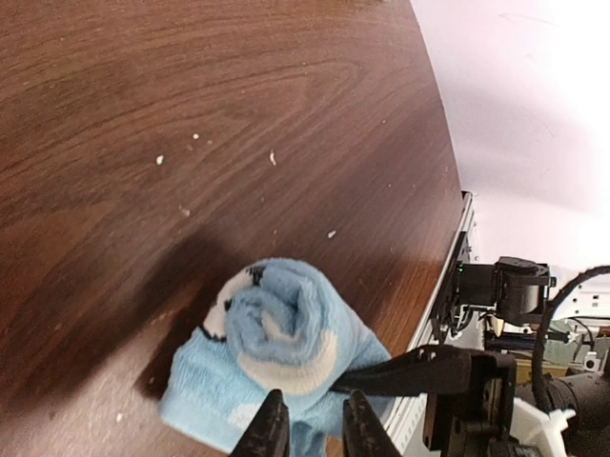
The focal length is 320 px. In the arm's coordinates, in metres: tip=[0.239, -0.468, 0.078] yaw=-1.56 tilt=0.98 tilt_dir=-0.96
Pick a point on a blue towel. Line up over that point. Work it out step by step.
Blue towel: pixel (278, 328)
Spot straight below the gripper: (244, 376)
Gap right in the image ≈ 0.012 m
Gap up in the image ≈ 0.020 m
Image right, in the arm's axes = (cos(yaw), sin(yaw)) = (cos(-1.56), sin(-1.56)) = (0.011, -1.000)
Image up, in the arm's axes = (-sin(yaw), cos(yaw)) = (1.000, 0.011)
Move = gap right * image right + gap up * image up = 0.012 * (0.011, -1.000) + 0.020 * (1.000, 0.011) = (0.020, -0.012) m
Target = tip + move = (0.239, -0.468) + (0.020, -0.012) = (0.259, -0.480) m
Length of the move = sqrt(0.020^2 + (-0.012)^2) = 0.023 m
Already lined up (within 0.02 m)? 0.023 >= 0.02, so no
